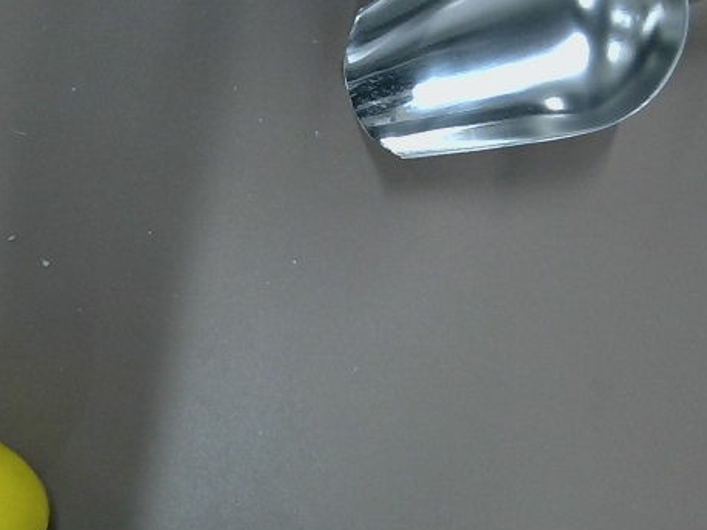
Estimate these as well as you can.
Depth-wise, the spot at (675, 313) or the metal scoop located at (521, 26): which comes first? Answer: the metal scoop located at (521, 26)
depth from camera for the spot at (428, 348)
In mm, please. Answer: around 356 mm
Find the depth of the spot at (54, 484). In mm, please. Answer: around 351 mm
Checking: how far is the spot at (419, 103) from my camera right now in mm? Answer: around 326 mm
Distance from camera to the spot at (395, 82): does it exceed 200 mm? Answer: yes
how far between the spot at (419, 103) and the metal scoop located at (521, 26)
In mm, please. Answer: around 56 mm
